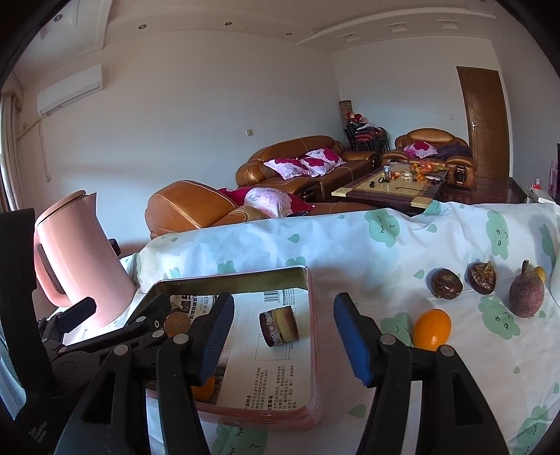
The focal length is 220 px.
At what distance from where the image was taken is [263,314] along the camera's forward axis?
18.7 centimetres

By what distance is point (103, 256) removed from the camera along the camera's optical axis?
0.268 meters

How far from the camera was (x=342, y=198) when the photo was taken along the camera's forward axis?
1.564 metres

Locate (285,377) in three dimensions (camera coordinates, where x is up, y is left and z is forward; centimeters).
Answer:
(-11.5, -0.2, 15.5)

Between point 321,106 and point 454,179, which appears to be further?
point 321,106

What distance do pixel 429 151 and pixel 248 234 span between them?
3450 millimetres

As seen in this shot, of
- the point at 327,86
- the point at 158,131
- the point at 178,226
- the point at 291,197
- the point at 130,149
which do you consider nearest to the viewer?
the point at 178,226

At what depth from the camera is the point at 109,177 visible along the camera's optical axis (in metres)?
1.591

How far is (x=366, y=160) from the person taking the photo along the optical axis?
116.78 inches

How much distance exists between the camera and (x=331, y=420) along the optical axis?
4.41 inches

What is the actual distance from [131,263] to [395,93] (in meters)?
4.570

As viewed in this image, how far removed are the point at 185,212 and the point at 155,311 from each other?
106.7cm

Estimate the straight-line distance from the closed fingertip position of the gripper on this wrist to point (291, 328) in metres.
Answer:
0.063

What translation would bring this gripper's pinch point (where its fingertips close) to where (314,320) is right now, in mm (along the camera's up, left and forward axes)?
(-26, -24, 31)

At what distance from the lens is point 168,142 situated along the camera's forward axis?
194.8 cm

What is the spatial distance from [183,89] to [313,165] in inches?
74.14

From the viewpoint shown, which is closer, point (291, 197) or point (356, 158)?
point (291, 197)

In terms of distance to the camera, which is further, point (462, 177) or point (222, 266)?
point (462, 177)

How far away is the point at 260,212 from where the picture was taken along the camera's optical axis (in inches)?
46.58

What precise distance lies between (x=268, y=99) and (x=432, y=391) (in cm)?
340.3

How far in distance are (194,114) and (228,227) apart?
2480 mm

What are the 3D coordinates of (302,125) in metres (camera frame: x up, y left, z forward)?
(1.905, -0.326, 3.188)

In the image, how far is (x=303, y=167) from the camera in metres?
2.394

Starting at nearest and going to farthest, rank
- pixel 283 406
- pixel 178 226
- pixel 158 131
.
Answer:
pixel 283 406 → pixel 178 226 → pixel 158 131

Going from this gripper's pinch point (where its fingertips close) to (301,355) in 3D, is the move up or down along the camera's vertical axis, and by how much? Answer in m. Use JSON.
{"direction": "down", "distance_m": 0.066}

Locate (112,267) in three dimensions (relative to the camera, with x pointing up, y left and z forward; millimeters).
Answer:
(-46, 295, 286)

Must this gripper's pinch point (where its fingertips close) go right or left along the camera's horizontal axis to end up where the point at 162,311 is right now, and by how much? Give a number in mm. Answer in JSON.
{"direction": "left", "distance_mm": 89}
